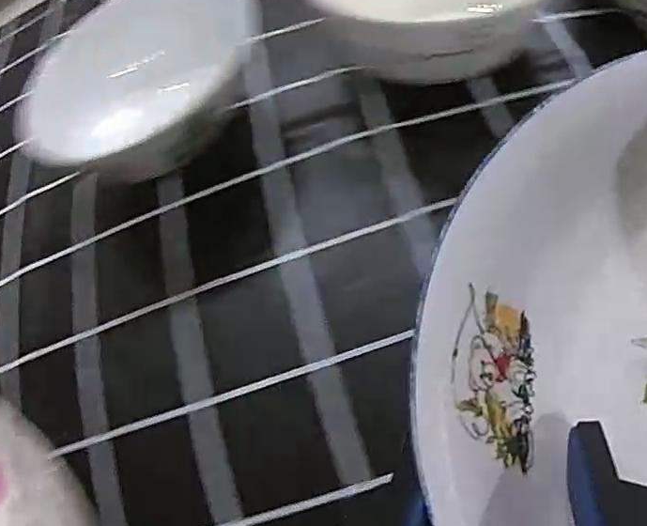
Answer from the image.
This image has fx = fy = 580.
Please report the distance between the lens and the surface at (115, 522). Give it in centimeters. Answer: about 20.4 cm
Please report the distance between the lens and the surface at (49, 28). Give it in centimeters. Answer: about 37.9 cm
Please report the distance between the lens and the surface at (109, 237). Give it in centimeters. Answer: about 26.7 cm
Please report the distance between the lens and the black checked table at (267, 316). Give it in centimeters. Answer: about 22.8 cm
